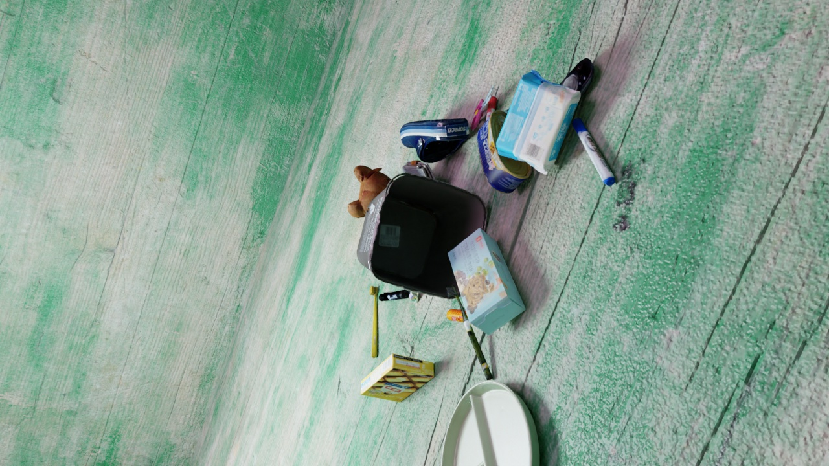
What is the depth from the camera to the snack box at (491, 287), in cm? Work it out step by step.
Opposite edges: (466, 237), (504, 325)
Actual size across the view: about 15.4 cm
Apparent size = sqrt((504 - 466)^2 + (325 - 237)^2) = 96 px
Focal length: about 590 px
Depth = focal length * actual size / apparent size = 590 * 15.4 / 96 = 94.6 cm
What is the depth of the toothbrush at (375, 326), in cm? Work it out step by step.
Opposite edges: (374, 286), (373, 358)
Actual size across the view: about 16.9 cm
Apparent size = sqrt((374 - 373)^2 + (358 - 286)^2) = 72 px
Depth = focal length * actual size / apparent size = 590 * 16.9 / 72 = 138.5 cm
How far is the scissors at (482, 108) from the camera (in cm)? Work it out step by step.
Opposite edges: (493, 85), (470, 132)
Actual size across the view: about 10.1 cm
Apparent size = sqrt((493 - 470)^2 + (132 - 85)^2) = 52 px
Depth = focal length * actual size / apparent size = 590 * 10.1 / 52 = 114.6 cm
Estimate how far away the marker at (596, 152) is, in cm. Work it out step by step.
Opposite edges: (575, 118), (612, 185)
Actual size across the view: about 10.9 cm
Apparent size = sqrt((612 - 575)^2 + (185 - 118)^2) = 77 px
Depth = focal length * actual size / apparent size = 590 * 10.9 / 77 = 83.5 cm
